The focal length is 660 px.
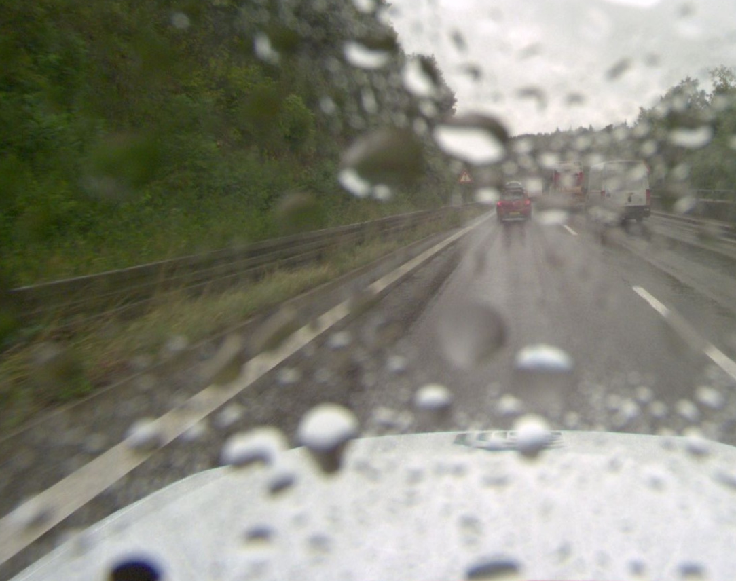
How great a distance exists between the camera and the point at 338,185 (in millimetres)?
31010

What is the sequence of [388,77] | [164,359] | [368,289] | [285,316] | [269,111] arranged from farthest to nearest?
1. [388,77]
2. [269,111]
3. [368,289]
4. [285,316]
5. [164,359]

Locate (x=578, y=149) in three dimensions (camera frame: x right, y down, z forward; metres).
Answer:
(16.16, -10.53, 47.69)

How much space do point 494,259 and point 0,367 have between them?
45.0 metres

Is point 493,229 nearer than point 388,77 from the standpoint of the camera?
Yes

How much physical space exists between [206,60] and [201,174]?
9.95 m

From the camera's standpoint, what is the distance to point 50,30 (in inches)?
531

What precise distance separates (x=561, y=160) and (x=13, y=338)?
175 feet

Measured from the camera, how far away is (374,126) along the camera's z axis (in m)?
44.2

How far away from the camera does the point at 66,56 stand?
14.0 meters

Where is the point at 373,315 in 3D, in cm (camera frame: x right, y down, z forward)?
(12, 27, 828)

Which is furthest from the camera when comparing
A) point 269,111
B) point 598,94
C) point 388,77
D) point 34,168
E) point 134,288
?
point 388,77

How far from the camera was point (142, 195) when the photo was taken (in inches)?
485

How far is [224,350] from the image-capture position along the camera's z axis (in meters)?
6.90

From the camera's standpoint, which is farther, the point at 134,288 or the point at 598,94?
the point at 598,94

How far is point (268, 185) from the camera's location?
19092mm

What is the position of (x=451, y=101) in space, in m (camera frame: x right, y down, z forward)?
(6.24, -13.78, 47.23)

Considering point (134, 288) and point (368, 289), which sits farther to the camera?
point (368, 289)

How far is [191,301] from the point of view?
24.1 feet

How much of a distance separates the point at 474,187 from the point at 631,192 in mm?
25185

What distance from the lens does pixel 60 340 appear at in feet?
18.5

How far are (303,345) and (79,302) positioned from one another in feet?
6.53

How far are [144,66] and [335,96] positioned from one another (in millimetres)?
25391
